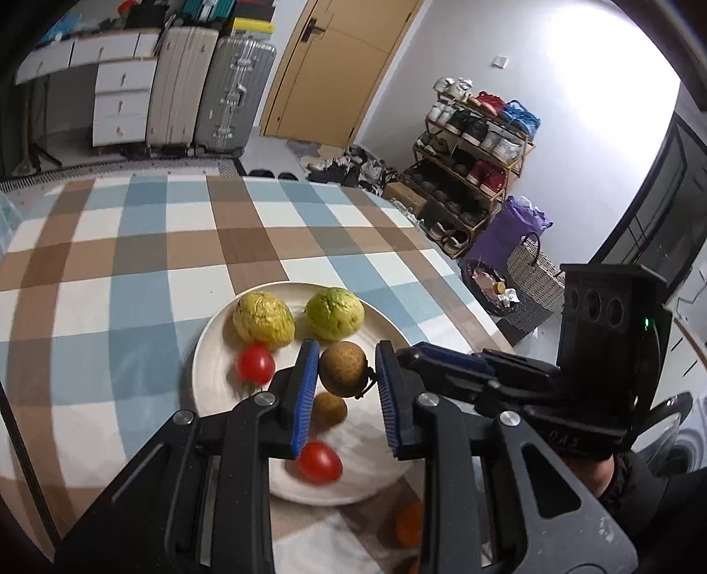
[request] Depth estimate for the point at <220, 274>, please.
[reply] 265 millimeters.
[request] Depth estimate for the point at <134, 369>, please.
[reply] 157 millimeters.
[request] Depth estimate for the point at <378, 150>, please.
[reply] 2296 millimeters.
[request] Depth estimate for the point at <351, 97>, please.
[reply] 2054 millimeters.
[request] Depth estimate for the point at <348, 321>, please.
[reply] 230 millimeters.
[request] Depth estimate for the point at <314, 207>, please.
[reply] 439 millimeters.
